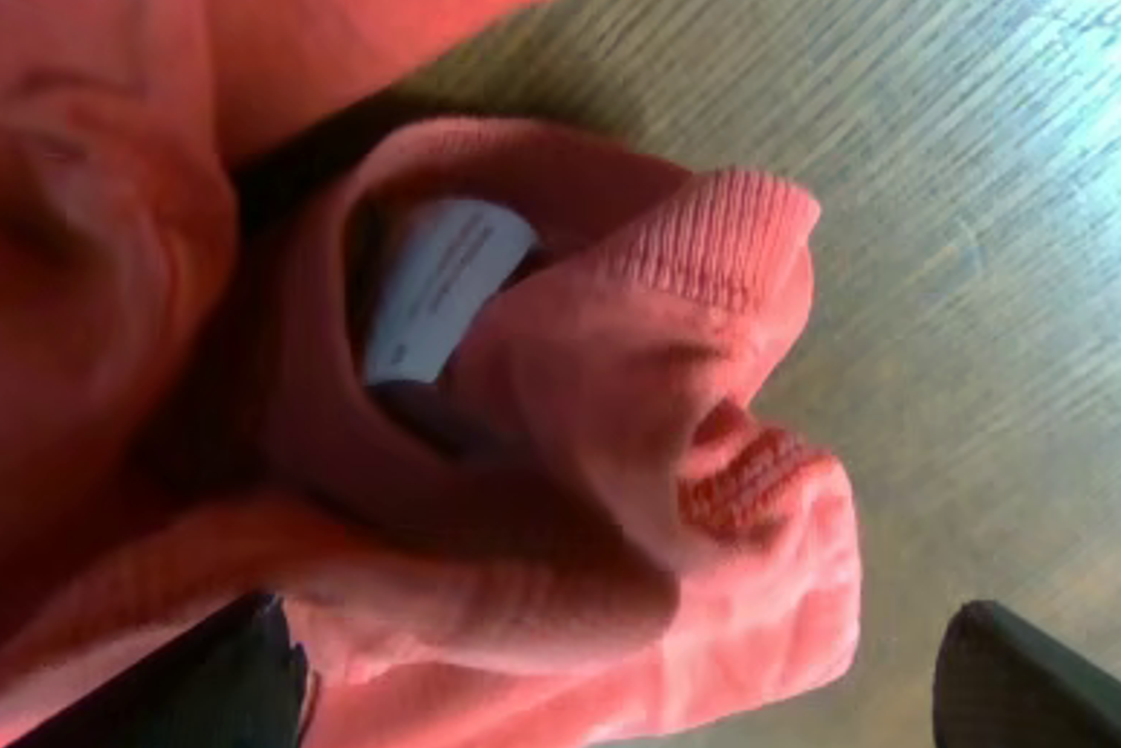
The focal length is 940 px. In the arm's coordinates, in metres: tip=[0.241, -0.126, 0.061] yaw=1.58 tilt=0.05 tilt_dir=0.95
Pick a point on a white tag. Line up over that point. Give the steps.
White tag: at (464, 244)
Where the gripper would land: (605, 483)
Error right in the image ≈ -0.020 m
Error up in the image ≈ 0.021 m
Image right, in the arm's axes = (cos(yaw), sin(yaw)) = (cos(1.58), sin(1.58)) = (-0.009, 1.000)
Image up, in the arm's axes = (-sin(yaw), cos(yaw)) = (-1.000, -0.009)
Move = error right × image right + error up × image up = -0.020 × (-0.009, 1.000) + 0.021 × (-1.000, -0.009) = (-0.021, -0.020) m
New position = tip + move = (0.241, -0.126) + (-0.021, -0.020) = (0.220, -0.146) m
Length of the move = √((-0.021)² + (-0.020)²) = 0.029 m
Lined up before the move (within 0.02 m)? 0.029 ≥ 0.02, so no
